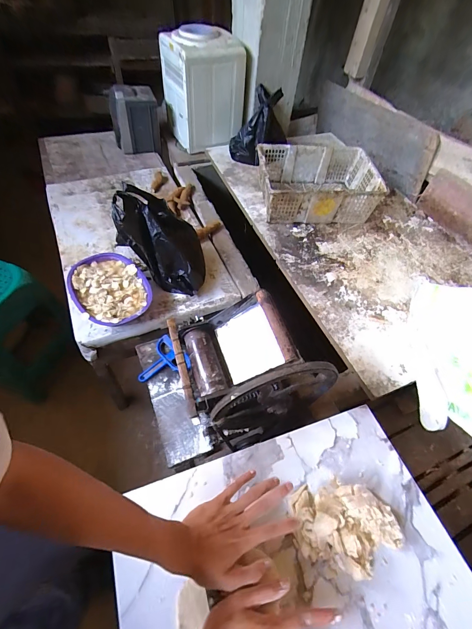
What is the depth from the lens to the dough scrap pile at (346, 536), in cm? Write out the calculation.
Edge pixels: (294, 536), (403, 535)
Actual size across the view ~ 16.8 cm
Apparent size = sqrt((403 - 294)**2 + (536 - 535)**2) = 109 px
Focal length ~ 310 px
Depth = focal length * actual size / apparent size = 310 * 16.8 / 109 = 47.8 cm
